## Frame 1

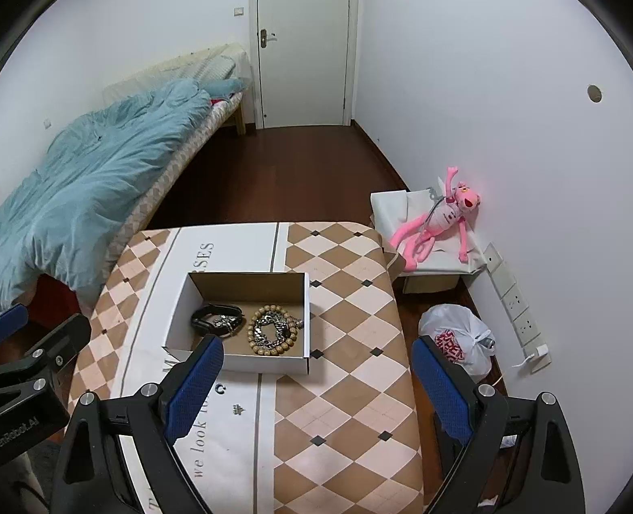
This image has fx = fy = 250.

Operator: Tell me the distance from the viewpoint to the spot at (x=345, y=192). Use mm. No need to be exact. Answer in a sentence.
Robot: The depth at the spot at (x=345, y=192) is 1403 mm.
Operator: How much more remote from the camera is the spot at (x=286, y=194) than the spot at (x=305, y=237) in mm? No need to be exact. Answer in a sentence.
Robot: In this image, the spot at (x=286, y=194) is behind the spot at (x=305, y=237) by roughly 906 mm.
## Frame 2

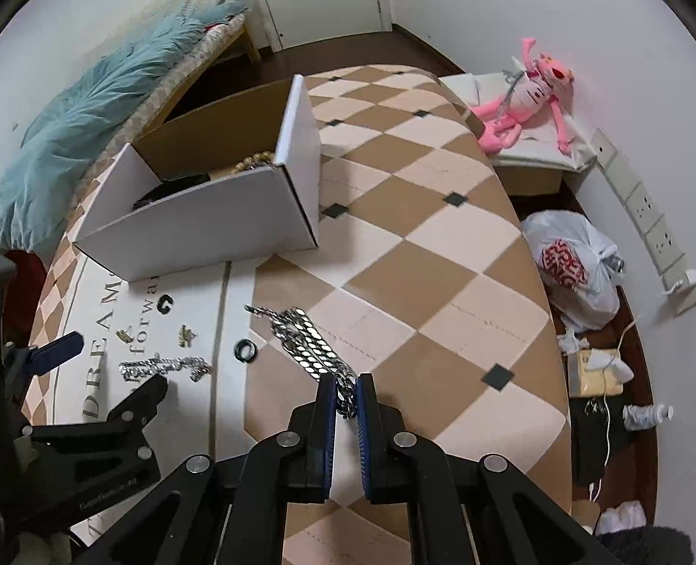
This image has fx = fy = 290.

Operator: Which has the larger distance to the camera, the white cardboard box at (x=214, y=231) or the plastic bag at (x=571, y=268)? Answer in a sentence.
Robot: From the camera's viewpoint, the farther of the white cardboard box at (x=214, y=231) and the plastic bag at (x=571, y=268) is the plastic bag.
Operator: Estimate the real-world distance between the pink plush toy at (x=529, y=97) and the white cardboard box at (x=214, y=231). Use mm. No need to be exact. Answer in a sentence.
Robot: From the pink plush toy at (x=529, y=97) to the white cardboard box at (x=214, y=231) it is 779 mm.
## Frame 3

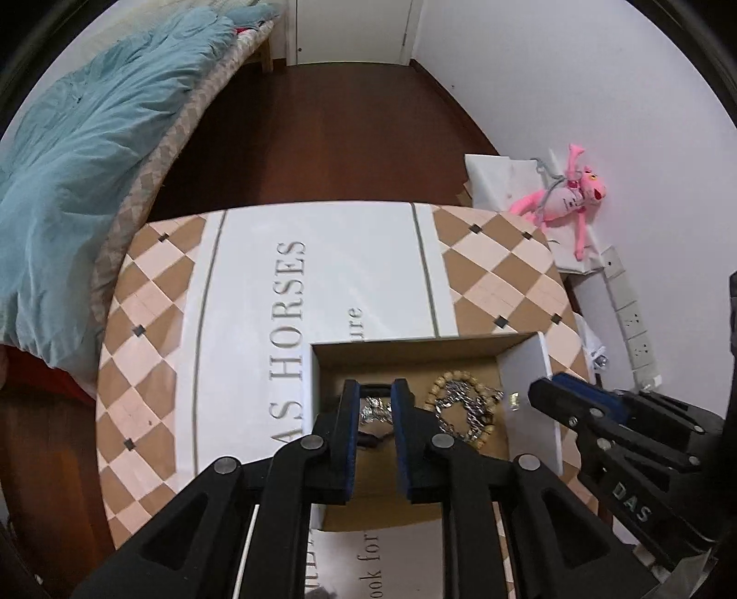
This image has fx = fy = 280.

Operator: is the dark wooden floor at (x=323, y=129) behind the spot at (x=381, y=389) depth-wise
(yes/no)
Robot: Yes.
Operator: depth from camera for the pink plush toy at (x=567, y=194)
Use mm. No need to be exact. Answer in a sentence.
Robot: The distance from the camera to the pink plush toy at (x=567, y=194) comes out to 602 mm.
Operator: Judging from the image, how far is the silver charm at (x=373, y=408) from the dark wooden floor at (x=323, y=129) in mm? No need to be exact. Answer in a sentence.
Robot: The distance separating the silver charm at (x=373, y=408) and the dark wooden floor at (x=323, y=129) is roughly 1253 mm.
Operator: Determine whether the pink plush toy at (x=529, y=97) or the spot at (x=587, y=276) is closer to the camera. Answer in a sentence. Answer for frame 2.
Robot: Depth-wise, of the pink plush toy at (x=529, y=97) and the spot at (x=587, y=276), the nearer is the spot at (x=587, y=276).
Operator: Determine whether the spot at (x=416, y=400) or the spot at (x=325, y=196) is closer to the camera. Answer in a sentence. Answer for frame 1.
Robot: Weighing the spot at (x=416, y=400) against the spot at (x=325, y=196) for camera distance, the nearer is the spot at (x=416, y=400).
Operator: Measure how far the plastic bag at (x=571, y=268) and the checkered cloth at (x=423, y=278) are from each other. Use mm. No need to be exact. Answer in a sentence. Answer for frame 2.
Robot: Measured point to point, the plastic bag at (x=571, y=268) and the checkered cloth at (x=423, y=278) are 450 mm apart.
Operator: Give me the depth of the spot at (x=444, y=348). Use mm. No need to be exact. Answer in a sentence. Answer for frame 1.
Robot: The distance between the lens and the spot at (x=444, y=348) is 595 mm.
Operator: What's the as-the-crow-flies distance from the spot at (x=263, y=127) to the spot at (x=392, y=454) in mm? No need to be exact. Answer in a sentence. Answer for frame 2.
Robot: A straight line from the spot at (x=263, y=127) to the spot at (x=392, y=454) would be 247 mm long.
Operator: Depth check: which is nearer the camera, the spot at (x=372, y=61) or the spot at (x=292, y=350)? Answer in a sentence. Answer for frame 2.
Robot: Weighing the spot at (x=372, y=61) against the spot at (x=292, y=350) for camera distance, the nearer is the spot at (x=292, y=350).
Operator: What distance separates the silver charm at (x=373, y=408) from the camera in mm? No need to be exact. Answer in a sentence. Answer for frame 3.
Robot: The camera is separated from the silver charm at (x=373, y=408) by 226 mm.
